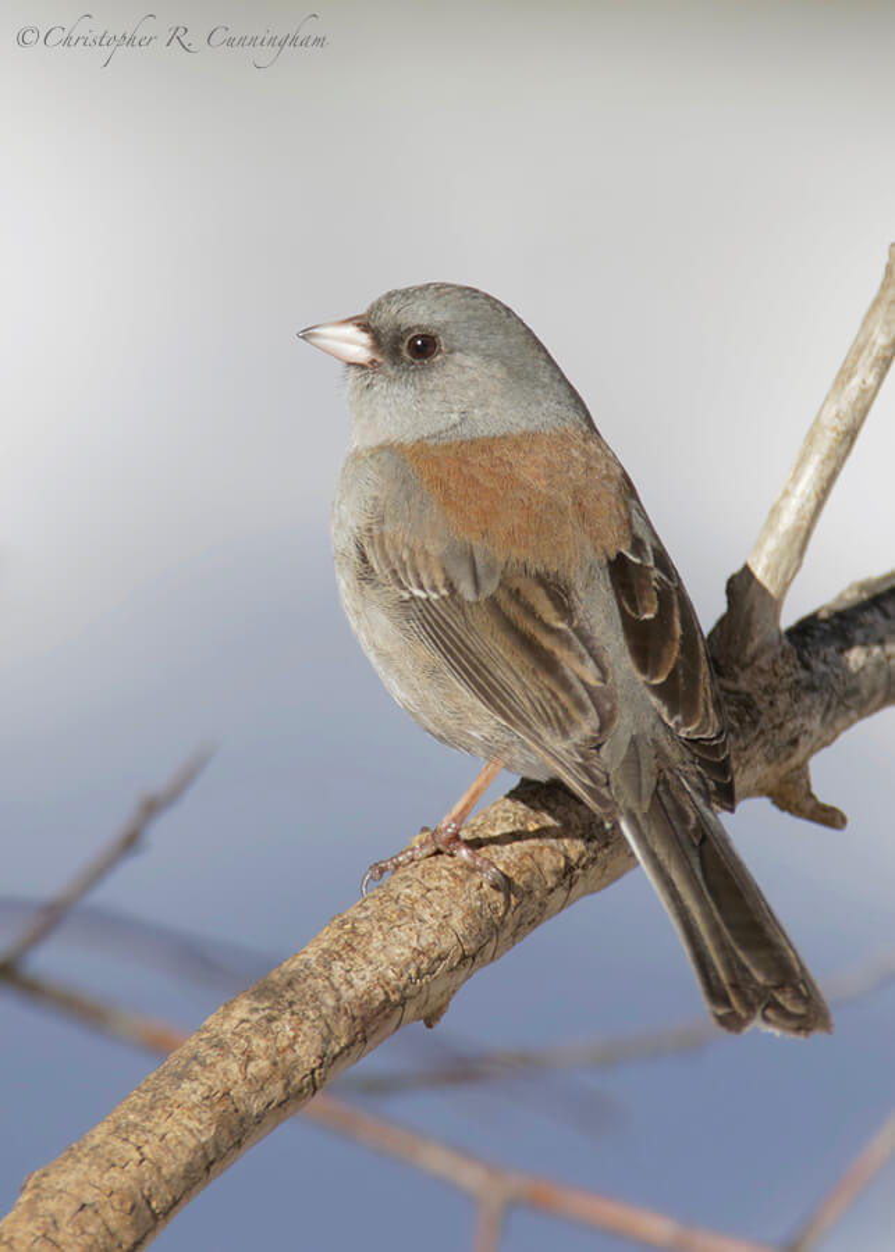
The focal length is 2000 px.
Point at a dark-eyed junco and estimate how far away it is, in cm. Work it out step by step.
Pixel: (542, 616)
Edge pixels: (369, 310), (792, 1034)
Span in pixels = √((792 − 369)² + (1034 − 310)²) = 839 px
Real span ≈ 13.3 cm
Depth = focal length × real span ÷ span in pixels = 2000 × 13.3 ÷ 839 = 31.7 cm
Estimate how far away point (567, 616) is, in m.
0.309
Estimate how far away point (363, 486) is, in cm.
33.8
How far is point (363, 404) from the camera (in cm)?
35.9
